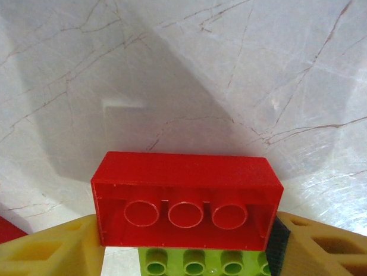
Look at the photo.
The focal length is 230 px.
please estimate depth for the lime brick at (197, 264)
A) 153 mm
B) 99 mm
C) 63 mm
-> B
please estimate depth for the point at (178, 10)
A) 38 mm
B) 75 mm
C) 148 mm
D) 19 mm
-> B
please estimate depth for the red brick at (185, 199)
A) 149 mm
B) 39 mm
C) 76 mm
-> C
please estimate depth for the point at (111, 69)
A) 83 mm
B) 254 mm
C) 444 mm
D) 145 mm
-> A
please estimate depth for the point at (62, 85)
A) 27 mm
B) 85 mm
C) 15 mm
D) 48 mm
-> B
please estimate depth for the point at (169, 134)
A) 95 mm
B) 22 mm
C) 45 mm
D) 197 mm
-> A
Next: the point at (200, 172) or the point at (66, 269), which is closer to the camera?
A) the point at (200, 172)
B) the point at (66, 269)
-> B
